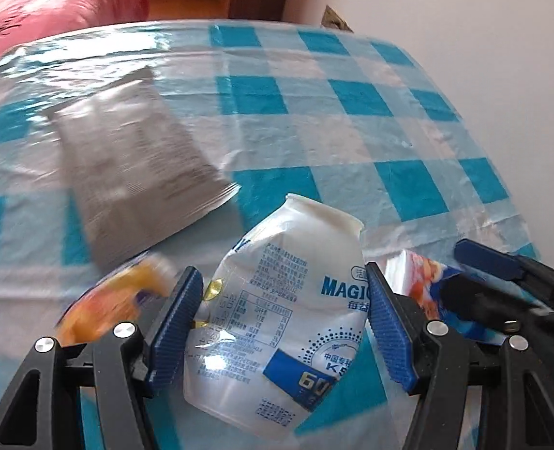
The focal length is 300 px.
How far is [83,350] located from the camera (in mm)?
72

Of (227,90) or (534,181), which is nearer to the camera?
(227,90)

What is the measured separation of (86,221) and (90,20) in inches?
30.22

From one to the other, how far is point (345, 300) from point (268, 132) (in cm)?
15.5

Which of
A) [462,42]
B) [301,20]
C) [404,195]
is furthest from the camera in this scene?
[301,20]

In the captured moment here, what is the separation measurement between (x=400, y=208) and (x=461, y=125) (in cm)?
19.0

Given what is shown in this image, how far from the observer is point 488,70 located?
0.431 meters

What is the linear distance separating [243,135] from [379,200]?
0.370 ft

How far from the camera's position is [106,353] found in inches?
2.56

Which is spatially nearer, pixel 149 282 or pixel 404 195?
pixel 149 282

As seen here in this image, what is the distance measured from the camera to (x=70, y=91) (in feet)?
0.661

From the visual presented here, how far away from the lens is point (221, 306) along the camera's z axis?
0.103 m

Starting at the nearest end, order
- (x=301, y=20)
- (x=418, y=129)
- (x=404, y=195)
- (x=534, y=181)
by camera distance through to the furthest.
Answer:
(x=404, y=195) < (x=418, y=129) < (x=534, y=181) < (x=301, y=20)

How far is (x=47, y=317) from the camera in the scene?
124 mm

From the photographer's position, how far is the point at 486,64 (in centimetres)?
43.0

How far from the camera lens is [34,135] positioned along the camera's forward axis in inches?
6.81

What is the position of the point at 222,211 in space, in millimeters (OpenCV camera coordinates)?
(-33, -8, 180)

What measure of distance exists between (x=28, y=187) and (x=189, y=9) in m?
1.898

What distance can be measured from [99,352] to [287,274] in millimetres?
68

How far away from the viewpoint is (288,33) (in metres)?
0.313

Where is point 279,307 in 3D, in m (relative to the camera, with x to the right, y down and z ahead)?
(0.001, 0.029, 0.101)

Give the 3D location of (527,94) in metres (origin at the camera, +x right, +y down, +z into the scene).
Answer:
(0.468, -0.227, 0.363)

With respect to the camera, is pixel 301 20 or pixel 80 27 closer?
pixel 80 27
